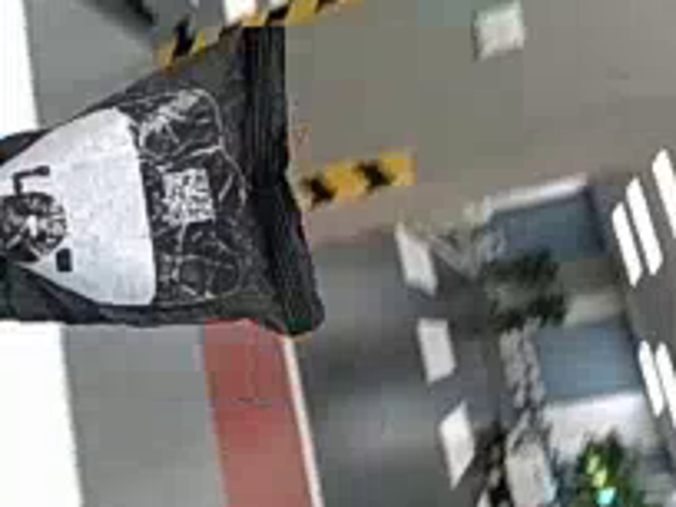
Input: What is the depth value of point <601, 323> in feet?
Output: approx. 28.7 ft
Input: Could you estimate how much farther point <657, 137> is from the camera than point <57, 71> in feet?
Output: approx. 1.8 ft
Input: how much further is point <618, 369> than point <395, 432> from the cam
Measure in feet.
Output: approx. 12.2 ft
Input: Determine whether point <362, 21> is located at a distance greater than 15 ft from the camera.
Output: no
